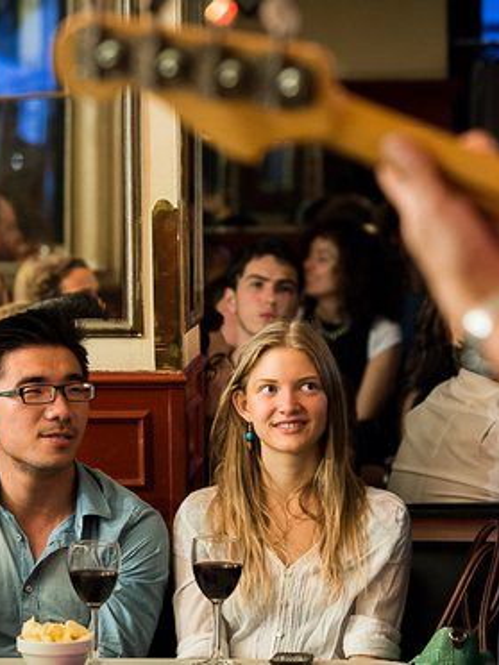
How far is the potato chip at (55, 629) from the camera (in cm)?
297.5
